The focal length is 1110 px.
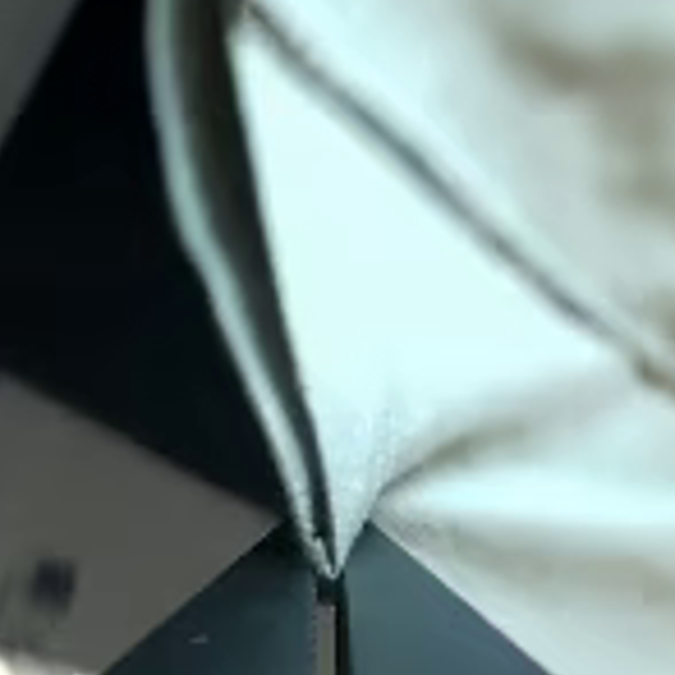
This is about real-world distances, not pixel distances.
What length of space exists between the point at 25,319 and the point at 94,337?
0.017m

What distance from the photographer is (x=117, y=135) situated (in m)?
0.261

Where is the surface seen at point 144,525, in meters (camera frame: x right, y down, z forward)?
(-0.050, 0.049, 0.283)

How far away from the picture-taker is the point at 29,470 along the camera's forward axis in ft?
0.879

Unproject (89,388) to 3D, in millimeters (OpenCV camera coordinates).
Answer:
(-61, 12, 270)

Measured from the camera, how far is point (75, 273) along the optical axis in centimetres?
26.4

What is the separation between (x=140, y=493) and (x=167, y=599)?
0.031 meters

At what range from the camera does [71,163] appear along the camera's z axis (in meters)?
0.258

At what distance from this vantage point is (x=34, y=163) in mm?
254

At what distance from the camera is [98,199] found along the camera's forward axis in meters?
0.263

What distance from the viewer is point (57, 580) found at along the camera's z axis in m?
0.277

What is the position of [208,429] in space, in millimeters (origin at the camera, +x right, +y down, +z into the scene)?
(-33, 24, 286)

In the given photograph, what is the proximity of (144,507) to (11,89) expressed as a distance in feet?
0.354

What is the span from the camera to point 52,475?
27.0 centimetres

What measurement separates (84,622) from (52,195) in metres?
0.110

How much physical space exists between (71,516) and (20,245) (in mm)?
69

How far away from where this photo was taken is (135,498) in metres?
0.280
